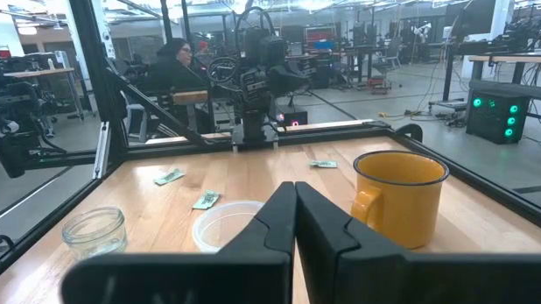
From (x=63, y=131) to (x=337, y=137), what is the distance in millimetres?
4284

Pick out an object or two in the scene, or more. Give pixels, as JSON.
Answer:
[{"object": "person", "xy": [176, 57]}]

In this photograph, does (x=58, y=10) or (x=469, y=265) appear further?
(x=58, y=10)

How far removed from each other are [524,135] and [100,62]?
4.129 metres

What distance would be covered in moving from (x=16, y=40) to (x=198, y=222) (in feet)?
17.039

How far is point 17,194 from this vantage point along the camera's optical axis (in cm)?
243.3

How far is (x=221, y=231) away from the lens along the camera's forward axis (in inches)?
14.81

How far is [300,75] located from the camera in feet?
1.794

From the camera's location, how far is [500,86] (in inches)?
126.44

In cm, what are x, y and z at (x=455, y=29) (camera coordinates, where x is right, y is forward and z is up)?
(225.8, 342.0, 149.4)

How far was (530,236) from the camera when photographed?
1.173 ft

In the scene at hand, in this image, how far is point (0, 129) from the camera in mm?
614

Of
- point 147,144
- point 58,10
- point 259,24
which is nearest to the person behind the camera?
point 259,24

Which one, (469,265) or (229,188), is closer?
(469,265)

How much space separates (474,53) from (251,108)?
3635 millimetres

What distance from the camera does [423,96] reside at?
4456 mm

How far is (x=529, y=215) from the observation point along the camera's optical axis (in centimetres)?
39.0

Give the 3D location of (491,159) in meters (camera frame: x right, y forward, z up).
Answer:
(2.163, 2.743, -0.069)
